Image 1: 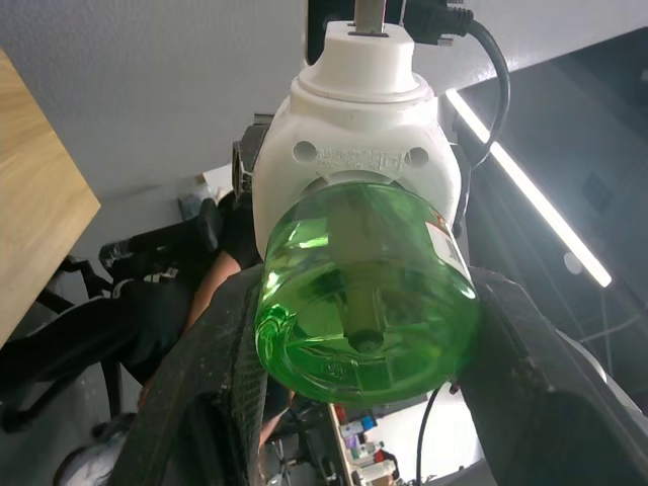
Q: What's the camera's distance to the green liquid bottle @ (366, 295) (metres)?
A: 0.067
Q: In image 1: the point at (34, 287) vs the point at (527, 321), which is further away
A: point at (34, 287)
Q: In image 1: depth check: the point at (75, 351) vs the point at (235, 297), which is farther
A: point at (75, 351)
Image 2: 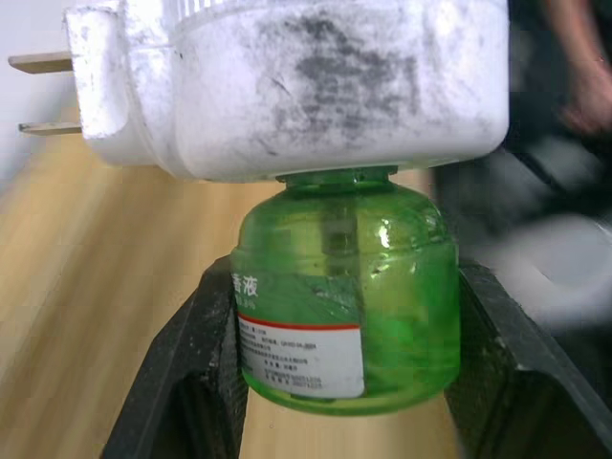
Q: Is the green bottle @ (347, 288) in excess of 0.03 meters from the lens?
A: yep
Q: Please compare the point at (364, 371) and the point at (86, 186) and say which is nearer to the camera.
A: point at (364, 371)
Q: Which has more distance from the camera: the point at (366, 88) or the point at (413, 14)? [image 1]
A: point at (413, 14)
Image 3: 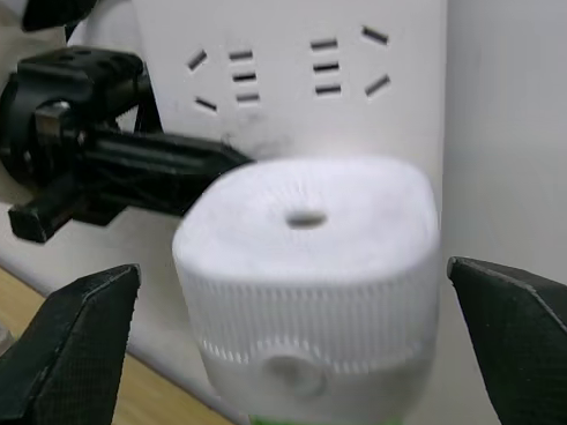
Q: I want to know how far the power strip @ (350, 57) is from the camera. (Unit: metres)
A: 0.123
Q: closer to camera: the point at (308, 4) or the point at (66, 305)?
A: point at (66, 305)
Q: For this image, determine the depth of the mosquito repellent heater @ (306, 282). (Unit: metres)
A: 0.079
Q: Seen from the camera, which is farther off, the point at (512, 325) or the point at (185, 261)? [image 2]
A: point at (185, 261)
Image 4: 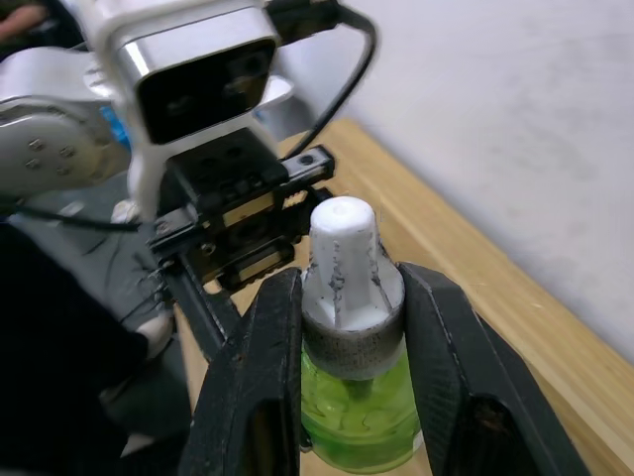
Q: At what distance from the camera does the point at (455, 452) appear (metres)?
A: 0.066
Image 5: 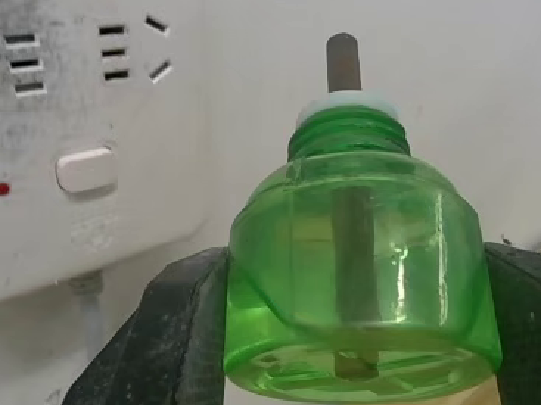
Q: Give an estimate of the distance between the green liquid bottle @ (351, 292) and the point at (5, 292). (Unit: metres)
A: 0.136
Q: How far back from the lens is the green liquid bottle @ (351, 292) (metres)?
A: 0.081
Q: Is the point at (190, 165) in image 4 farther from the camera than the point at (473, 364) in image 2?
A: yep
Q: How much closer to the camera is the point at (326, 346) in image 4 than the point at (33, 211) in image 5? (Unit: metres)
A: 0.088
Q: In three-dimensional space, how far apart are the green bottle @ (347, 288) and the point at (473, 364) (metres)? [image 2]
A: 0.028
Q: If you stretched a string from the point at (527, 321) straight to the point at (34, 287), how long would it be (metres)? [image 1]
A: 0.403
